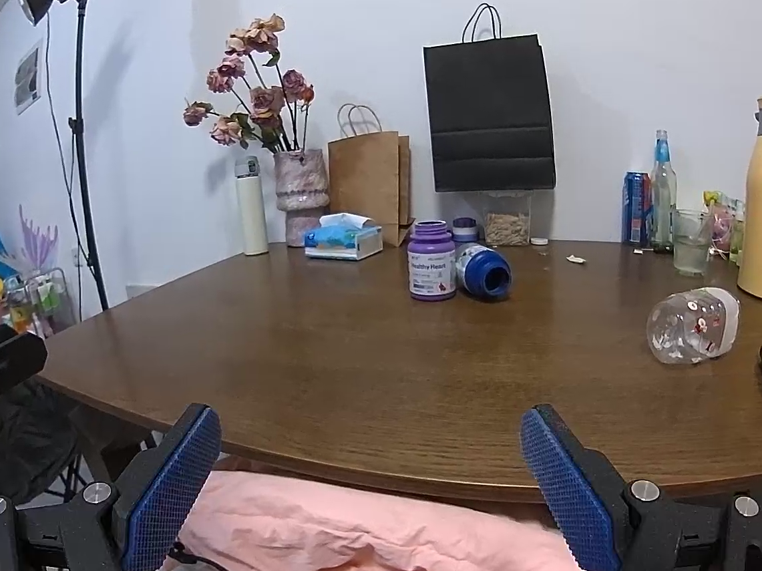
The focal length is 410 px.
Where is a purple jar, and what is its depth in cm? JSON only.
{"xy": [431, 249], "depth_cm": 51.6}
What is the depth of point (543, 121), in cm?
69.3
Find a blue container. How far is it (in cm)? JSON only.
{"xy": [483, 273], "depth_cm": 49.1}
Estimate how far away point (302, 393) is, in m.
0.336
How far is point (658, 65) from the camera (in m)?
0.658
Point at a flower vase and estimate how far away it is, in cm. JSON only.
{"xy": [301, 176], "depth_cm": 92.9}
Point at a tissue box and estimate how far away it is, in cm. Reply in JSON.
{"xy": [345, 237], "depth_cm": 78.6}
